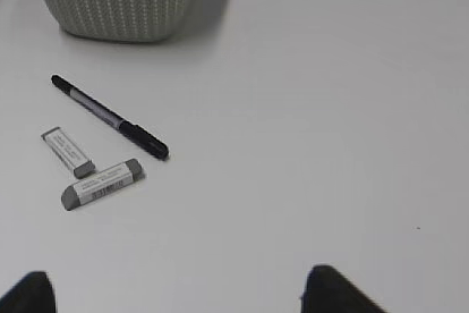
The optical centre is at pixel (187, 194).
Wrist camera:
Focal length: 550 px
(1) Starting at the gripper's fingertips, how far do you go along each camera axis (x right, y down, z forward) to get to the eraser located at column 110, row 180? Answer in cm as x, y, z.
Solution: (-5.7, -3.6, 29.8)
